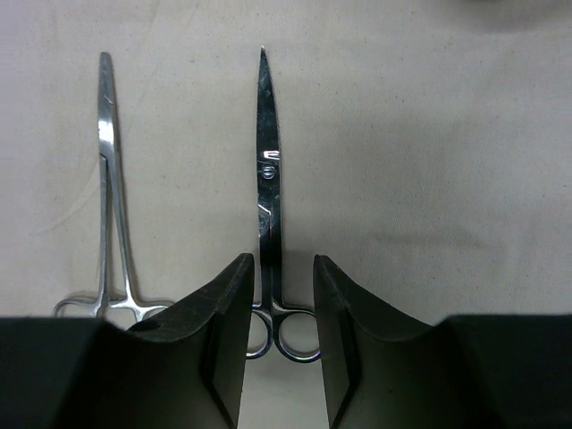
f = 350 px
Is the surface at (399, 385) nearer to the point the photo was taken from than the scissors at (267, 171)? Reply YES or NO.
YES
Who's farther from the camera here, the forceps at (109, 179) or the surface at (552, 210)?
The forceps at (109, 179) is deeper.
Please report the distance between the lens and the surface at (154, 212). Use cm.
Maybe 16 centimeters.
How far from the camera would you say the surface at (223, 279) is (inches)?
Somewhere near 4 inches.
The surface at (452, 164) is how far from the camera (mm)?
Approximately 137 millimeters.
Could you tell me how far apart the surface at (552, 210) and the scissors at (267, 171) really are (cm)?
That's roughly 11 centimeters.
